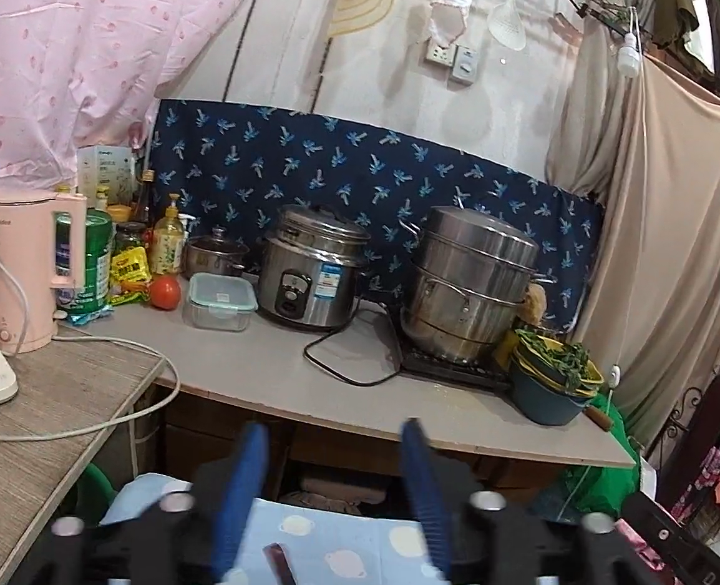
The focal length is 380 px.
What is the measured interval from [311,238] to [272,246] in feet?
0.31

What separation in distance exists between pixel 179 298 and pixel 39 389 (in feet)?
1.42

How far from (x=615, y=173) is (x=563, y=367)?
2.347 ft

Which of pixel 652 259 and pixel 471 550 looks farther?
pixel 652 259

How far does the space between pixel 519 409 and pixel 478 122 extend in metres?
0.88

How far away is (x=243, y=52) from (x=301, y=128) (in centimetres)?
37.1

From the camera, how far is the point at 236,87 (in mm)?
1043

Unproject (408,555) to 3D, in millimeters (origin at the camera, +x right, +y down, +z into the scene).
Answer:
(68, 325, 395)

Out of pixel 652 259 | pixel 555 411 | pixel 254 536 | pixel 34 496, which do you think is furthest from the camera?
pixel 652 259

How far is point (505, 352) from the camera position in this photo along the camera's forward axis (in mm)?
878

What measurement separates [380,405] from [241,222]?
71.4 centimetres

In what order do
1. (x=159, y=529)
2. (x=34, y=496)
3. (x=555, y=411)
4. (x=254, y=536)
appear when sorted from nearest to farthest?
(x=159, y=529) → (x=34, y=496) → (x=254, y=536) → (x=555, y=411)

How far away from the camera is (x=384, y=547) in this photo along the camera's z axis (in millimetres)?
400

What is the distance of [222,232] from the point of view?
1.00m

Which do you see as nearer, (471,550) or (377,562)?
(471,550)

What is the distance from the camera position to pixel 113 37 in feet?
2.00

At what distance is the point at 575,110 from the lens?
1.05m

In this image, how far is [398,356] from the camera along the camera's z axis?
883mm

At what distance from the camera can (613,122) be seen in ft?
3.13

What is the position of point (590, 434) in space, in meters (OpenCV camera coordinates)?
(0.579, 0.332, 0.778)

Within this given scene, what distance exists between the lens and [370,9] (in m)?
0.78

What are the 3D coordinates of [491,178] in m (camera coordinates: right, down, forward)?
(0.392, -0.343, 1.063)
